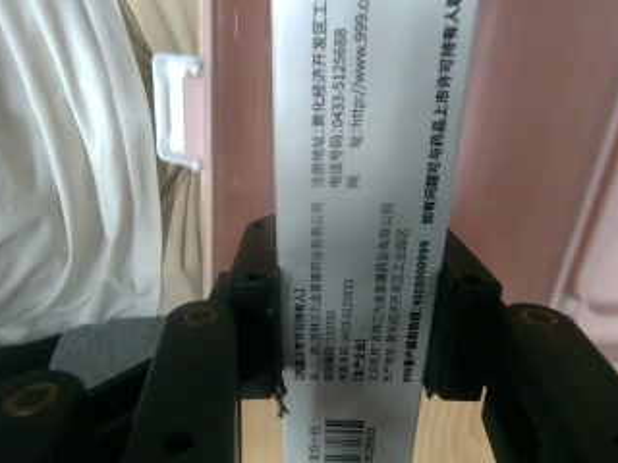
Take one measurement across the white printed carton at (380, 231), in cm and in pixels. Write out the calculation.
Physical size ≈ 3.1 cm
Edge pixels: (277, 231), (447, 231)
Apparent size = 447 - 277 = 170 px
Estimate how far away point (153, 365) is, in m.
0.060
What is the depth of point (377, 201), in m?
0.074
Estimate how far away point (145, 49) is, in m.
0.298
